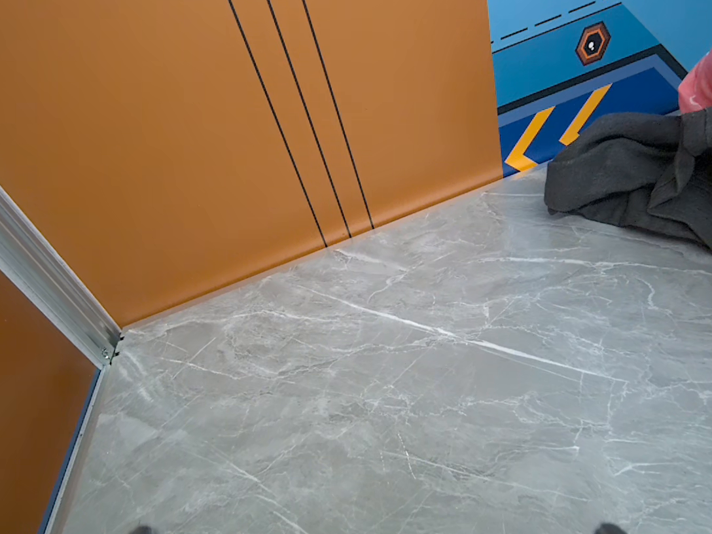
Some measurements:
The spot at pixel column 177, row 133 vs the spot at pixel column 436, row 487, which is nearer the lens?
The spot at pixel column 436, row 487.
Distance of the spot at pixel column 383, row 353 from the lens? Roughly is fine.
17 inches.
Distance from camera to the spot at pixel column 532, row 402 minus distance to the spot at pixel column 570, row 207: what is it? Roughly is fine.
-5 inches.
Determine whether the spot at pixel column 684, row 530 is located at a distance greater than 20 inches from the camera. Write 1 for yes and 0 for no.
0
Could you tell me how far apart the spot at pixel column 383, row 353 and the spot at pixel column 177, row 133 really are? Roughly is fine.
13 inches.
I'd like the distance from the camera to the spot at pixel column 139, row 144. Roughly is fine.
21 inches.
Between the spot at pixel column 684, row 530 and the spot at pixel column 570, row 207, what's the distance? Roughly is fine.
12 inches.
